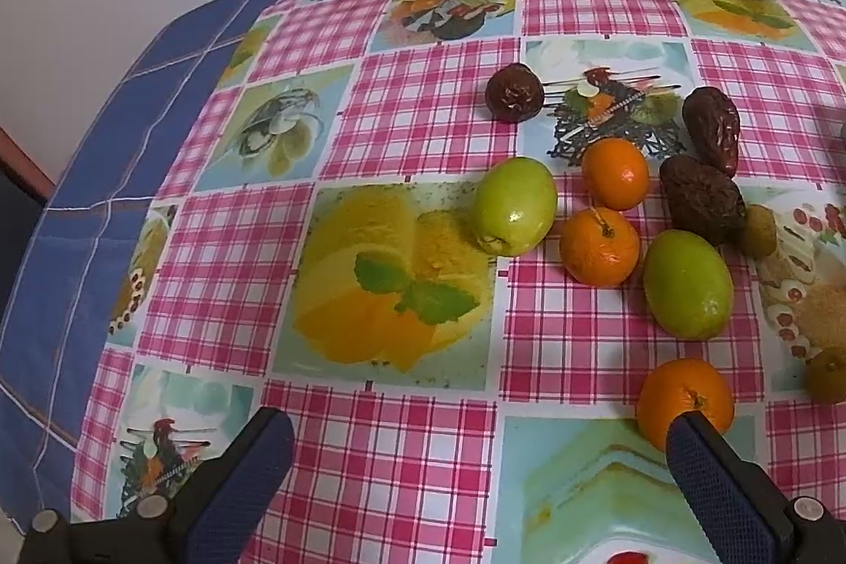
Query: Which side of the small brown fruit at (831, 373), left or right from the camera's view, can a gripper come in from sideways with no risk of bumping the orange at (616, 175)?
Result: right
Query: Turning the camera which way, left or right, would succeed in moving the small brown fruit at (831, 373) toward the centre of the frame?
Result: right
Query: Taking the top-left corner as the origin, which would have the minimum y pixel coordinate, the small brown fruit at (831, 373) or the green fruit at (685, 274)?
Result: the green fruit
